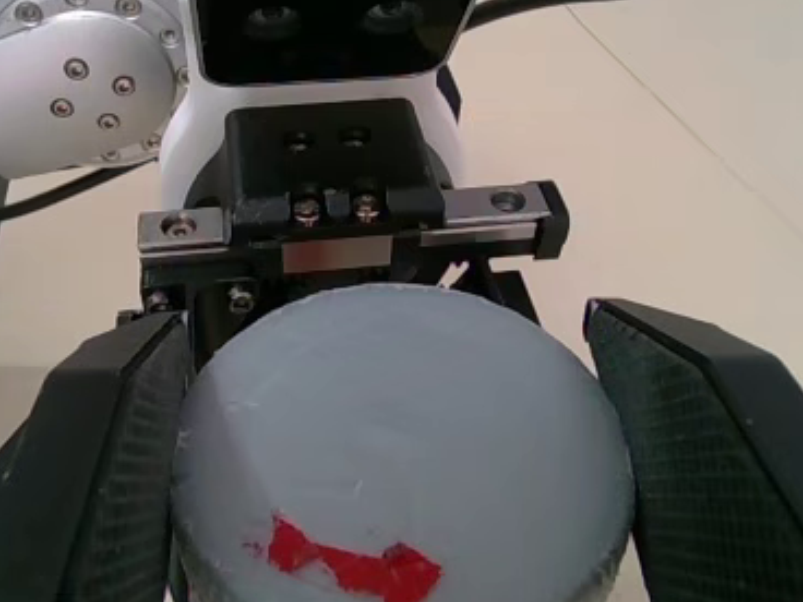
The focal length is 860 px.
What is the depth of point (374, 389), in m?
0.090
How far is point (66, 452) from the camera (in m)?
0.068
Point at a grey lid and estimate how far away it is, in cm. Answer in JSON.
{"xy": [382, 415], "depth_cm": 8.8}
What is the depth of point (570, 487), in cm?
8.2
